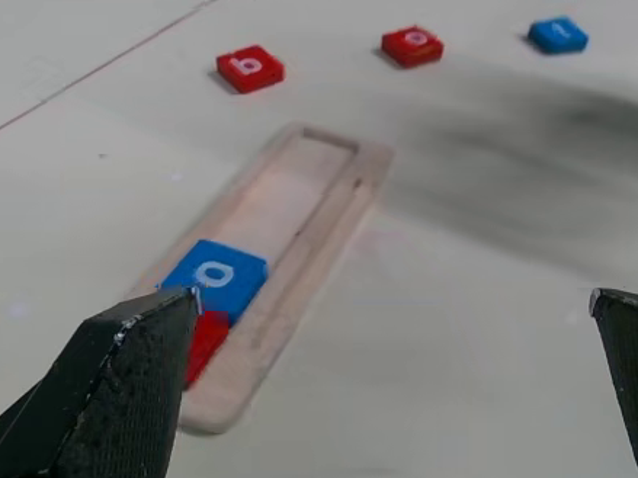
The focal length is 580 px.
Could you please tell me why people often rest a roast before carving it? Resting helps the meat hold on to more of its juices when it is carved.
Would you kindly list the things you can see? I can see red and blue lettered blocks, a light wooden tray, a pale tabletop and the dark gripper fingers.
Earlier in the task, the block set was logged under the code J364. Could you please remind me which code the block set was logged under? It was J364.
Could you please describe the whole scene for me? A light wooden tray rests on a pale surface, holding a blue block and a red block near one end. More red and blue blocks with pale letters sit beyond the tray. Dark gripper fingers show at the left and right edges, and a soft shadow falls across the right side.
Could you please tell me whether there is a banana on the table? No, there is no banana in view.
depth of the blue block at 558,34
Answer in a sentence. That's 40.8 centimeters.
